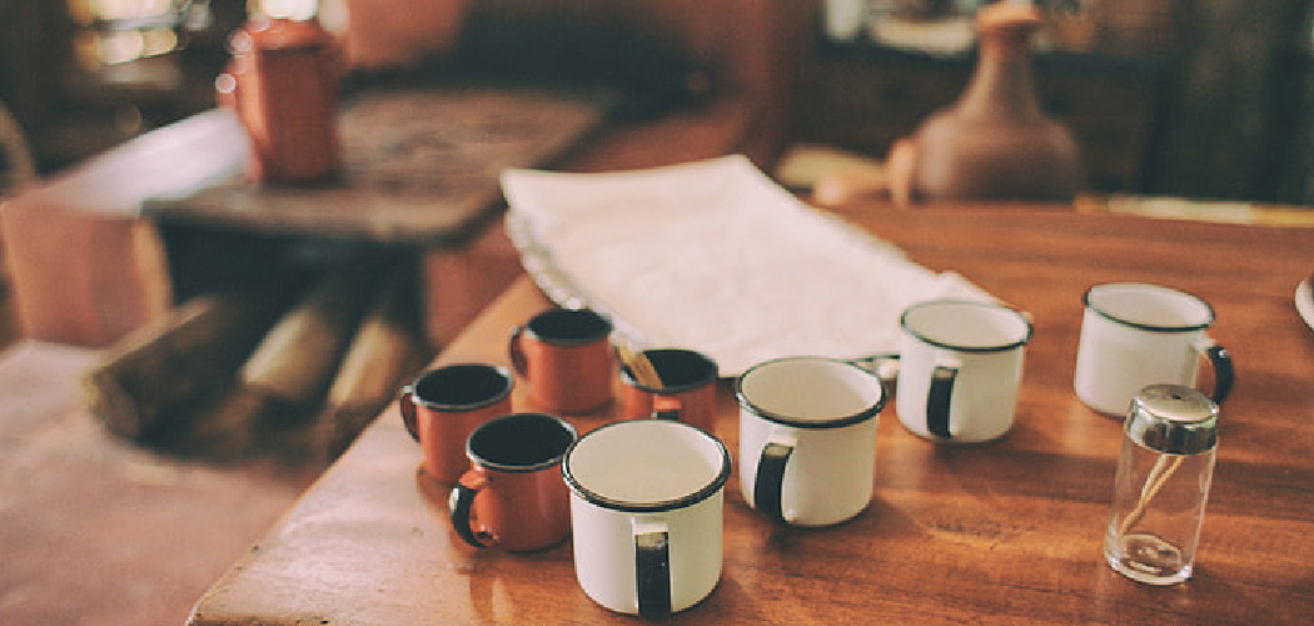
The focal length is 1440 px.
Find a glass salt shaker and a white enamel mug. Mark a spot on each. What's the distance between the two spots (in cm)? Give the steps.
Glass salt shaker: pixel (1161, 485), depth ≈ 72.5 cm
White enamel mug: pixel (648, 515), depth ≈ 66.9 cm
Offset across the image ≈ 25.8 cm
Depth offset = 72.5 − 66.9 = 5.6 cm
Straight-line distance = √(offset across the image² + depth offset²) = √(25.8² + 5.6²) = 26.4 cm
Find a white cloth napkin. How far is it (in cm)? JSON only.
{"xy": [715, 262], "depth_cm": 107.5}
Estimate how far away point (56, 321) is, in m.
1.494
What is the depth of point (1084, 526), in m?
0.756
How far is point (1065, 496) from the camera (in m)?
0.782
